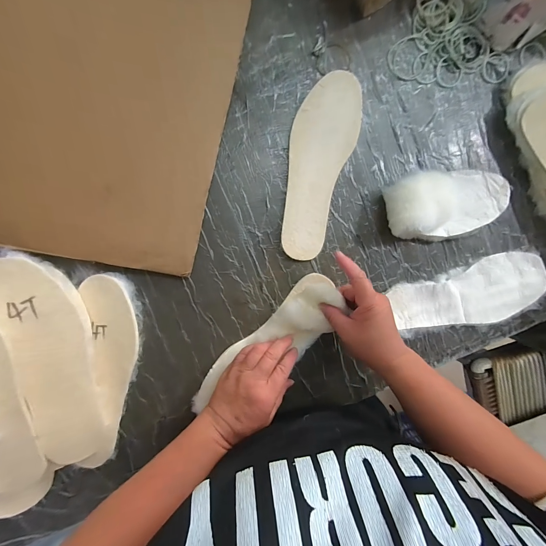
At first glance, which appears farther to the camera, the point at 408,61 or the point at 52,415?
the point at 408,61

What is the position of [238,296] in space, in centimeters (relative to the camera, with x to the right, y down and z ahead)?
(-5.1, 3.5, 39.4)

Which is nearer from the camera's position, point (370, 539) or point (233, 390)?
point (370, 539)

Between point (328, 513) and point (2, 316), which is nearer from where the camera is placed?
point (328, 513)

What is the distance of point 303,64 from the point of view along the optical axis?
0.368 m

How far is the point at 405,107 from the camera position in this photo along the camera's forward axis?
388 mm

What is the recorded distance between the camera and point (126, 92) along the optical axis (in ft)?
1.543

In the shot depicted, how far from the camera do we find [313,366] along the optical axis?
1.347 feet

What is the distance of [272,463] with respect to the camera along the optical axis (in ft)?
0.711

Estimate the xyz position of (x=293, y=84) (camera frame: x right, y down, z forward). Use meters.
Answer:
(0.029, -0.260, 0.370)

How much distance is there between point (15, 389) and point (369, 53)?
0.604 m

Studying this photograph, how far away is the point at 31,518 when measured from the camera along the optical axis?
376 millimetres

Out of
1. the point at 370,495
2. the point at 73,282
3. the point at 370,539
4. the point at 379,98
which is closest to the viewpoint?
the point at 370,539

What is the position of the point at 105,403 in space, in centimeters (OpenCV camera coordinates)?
(-22.1, 17.3, 35.5)

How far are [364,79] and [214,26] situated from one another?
0.333 m

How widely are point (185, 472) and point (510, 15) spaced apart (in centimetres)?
68.1

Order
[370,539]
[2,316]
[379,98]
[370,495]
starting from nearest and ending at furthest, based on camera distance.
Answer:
[370,539] → [370,495] → [2,316] → [379,98]

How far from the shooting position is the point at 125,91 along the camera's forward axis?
1.539 ft

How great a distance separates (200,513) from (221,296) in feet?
0.800

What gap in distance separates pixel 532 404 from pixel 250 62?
97.8 cm

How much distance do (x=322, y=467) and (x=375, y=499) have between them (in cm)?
4.0

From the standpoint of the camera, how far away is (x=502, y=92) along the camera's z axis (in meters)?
0.393

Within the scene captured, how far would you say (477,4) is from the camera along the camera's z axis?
352mm
